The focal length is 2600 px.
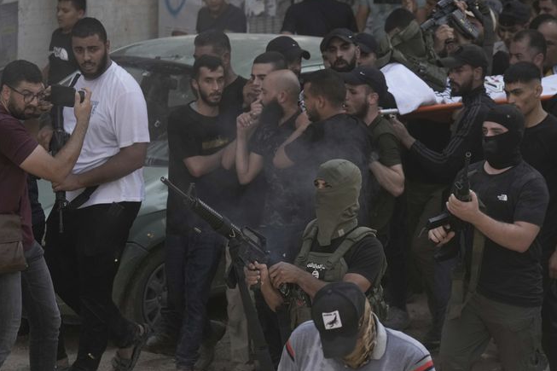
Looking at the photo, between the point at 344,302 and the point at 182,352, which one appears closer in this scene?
the point at 344,302

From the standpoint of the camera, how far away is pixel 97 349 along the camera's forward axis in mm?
14664

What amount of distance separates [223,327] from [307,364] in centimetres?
683

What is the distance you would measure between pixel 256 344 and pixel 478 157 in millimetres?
2475

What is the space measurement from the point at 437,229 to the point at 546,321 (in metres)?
1.88

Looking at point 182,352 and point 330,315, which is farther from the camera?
point 182,352

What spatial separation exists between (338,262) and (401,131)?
288 cm

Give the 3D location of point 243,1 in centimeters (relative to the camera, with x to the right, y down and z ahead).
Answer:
(-37, -193, 2729)

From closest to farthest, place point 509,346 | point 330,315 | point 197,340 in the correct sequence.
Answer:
point 330,315, point 509,346, point 197,340

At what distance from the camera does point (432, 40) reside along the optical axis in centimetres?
1786

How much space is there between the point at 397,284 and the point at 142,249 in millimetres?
1807

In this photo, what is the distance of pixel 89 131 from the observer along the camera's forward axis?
47.9 feet

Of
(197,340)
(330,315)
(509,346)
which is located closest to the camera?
(330,315)

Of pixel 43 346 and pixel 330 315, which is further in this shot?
pixel 43 346

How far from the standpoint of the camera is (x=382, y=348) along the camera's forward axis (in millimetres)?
8998

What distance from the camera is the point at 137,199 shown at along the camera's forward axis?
579 inches

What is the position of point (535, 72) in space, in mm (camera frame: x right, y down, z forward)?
(1377, -609, 13959)

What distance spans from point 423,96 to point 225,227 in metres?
3.56

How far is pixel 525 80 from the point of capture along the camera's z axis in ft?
45.6

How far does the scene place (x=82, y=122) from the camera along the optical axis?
1310 centimetres

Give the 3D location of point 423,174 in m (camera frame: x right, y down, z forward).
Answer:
(0.89, -0.07, 16.01)

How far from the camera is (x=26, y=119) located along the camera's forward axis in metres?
13.7

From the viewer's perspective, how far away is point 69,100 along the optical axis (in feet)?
44.9
